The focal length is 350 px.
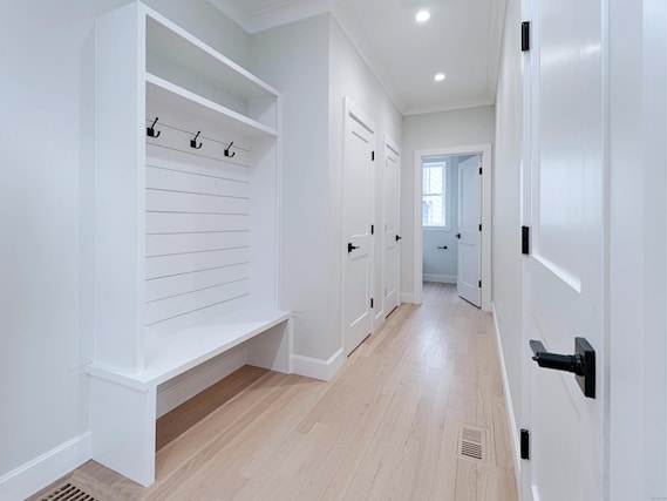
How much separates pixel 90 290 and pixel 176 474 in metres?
0.97

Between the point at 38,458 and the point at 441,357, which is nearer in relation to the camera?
the point at 38,458

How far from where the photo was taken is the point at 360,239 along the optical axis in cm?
331

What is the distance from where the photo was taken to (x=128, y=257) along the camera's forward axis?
5.25ft

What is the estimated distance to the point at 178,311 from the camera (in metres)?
2.18

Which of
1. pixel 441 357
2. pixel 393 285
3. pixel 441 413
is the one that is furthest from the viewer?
pixel 393 285

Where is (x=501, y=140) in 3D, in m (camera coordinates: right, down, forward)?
(1.46, -0.96, 3.15)

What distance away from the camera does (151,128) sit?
1.93 metres

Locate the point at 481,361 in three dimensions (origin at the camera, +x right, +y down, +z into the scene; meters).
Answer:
(1.24, 0.94, 3.04)

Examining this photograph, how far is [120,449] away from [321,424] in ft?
3.41

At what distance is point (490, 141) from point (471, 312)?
7.39ft

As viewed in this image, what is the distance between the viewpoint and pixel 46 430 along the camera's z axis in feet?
5.01

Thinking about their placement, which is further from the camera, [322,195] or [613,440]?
[322,195]

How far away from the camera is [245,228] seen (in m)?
2.79

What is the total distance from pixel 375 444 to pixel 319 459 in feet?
1.06

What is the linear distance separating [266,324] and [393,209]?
2.77 meters

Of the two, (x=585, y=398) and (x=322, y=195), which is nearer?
(x=585, y=398)

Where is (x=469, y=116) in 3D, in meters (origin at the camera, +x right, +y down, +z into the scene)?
(1.81, -1.79, 4.81)

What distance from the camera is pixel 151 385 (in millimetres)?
1553

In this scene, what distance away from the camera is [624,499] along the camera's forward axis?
42cm

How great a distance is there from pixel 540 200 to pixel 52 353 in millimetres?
2053

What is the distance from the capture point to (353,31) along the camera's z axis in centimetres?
298

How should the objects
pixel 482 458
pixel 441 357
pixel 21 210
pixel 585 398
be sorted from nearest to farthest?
1. pixel 585 398
2. pixel 21 210
3. pixel 482 458
4. pixel 441 357
